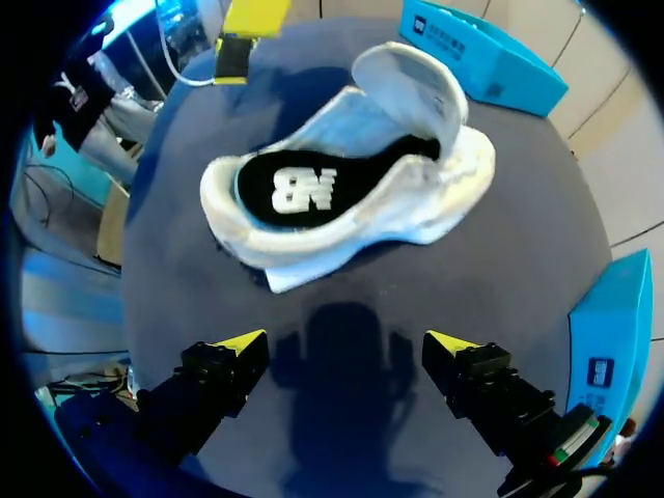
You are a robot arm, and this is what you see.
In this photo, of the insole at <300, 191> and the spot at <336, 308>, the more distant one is the spot at <336, 308>.
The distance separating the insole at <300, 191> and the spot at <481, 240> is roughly 20.3 cm.
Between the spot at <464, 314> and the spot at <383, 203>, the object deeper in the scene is the spot at <464, 314>.
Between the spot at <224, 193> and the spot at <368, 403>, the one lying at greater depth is the spot at <368, 403>.
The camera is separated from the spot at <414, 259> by 20.8 cm.
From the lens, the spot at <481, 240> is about 21.5 cm away.
